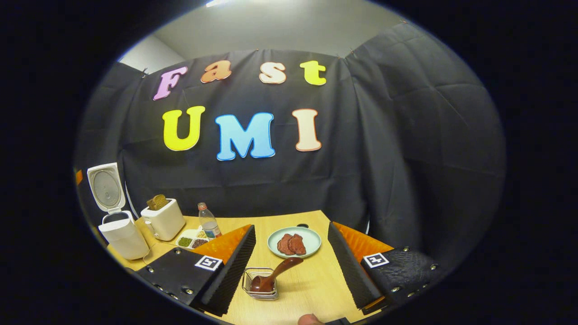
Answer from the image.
Q: What is the distance between the camera and pixel (328, 65), in mm? Answer in a sentence.
A: It's about 933 millimeters away.
Q: Can you tell how far pixel (345, 236) is from the camera, in mm? Tell me briefly.
A: Depth: 107 millimeters.
Q: What's the camera depth reading for pixel (299, 119), in mm? Tell me briefly.
A: About 916 millimeters from the camera.
